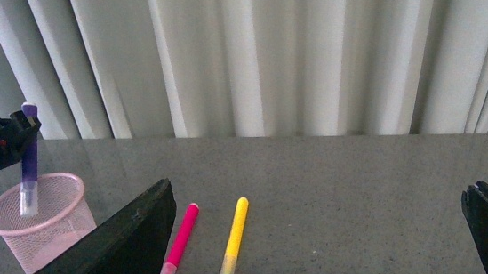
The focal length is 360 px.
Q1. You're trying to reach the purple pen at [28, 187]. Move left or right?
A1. Left

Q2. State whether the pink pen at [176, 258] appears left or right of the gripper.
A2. Left

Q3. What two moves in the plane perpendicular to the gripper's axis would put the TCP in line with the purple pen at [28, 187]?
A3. Left by 29.0 cm, down by 19.5 cm

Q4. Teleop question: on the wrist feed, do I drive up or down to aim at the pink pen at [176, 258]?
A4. Down

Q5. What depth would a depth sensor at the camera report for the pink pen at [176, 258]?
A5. 41.1 cm

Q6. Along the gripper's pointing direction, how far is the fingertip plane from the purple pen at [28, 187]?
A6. 21.5 cm

